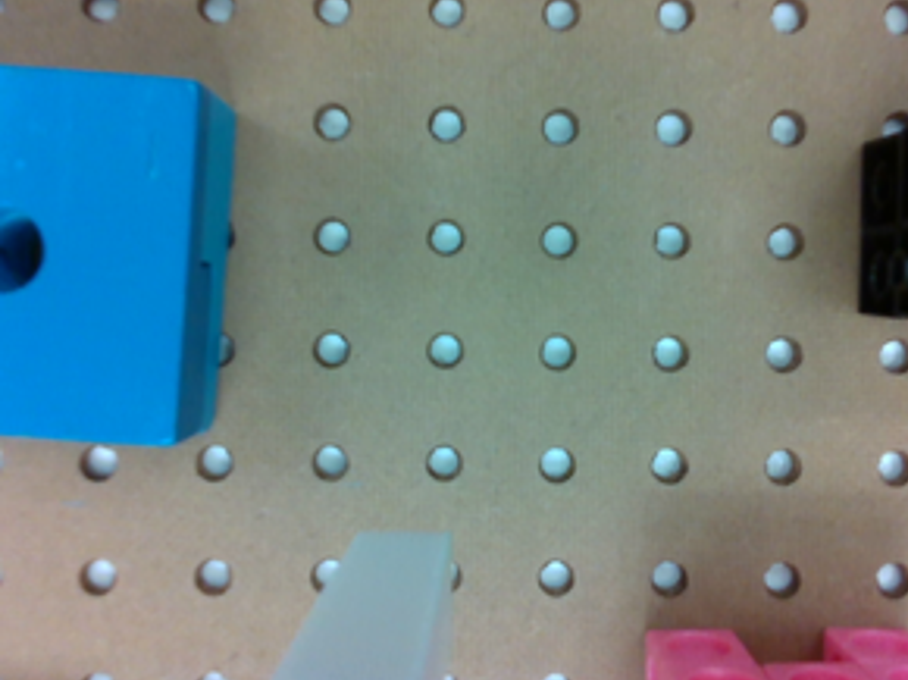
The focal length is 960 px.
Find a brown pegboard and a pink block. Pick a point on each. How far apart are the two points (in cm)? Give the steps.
Brown pegboard: at (392, 67), depth ≈ 21.4 cm
Pink block: at (687, 659), depth ≈ 19.9 cm
Gap across the image ≈ 14.0 cm
Depth gap = 21.4 - 19.9 = 1.5 cm
Distance = √(gap across the image² + depth gap²) = √(14.0² + 1.5²) = 14.1 cm
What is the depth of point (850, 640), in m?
0.210
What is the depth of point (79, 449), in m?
0.214
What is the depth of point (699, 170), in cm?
21.6
